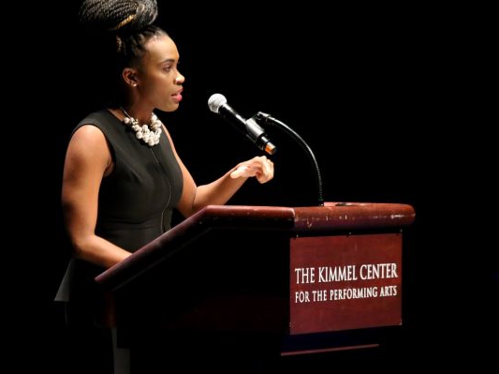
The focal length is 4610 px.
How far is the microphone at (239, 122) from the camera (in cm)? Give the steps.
Edge pixels: (209, 97), (276, 149)
Real size parallel to the image plane ≈ 21.0 cm
Apparent size = √((276 - 209)² + (149 - 97)²) = 85 px
Depth = focal length · real size / apparent size = 4610 · 21.0 / 85 = 1138.9 cm
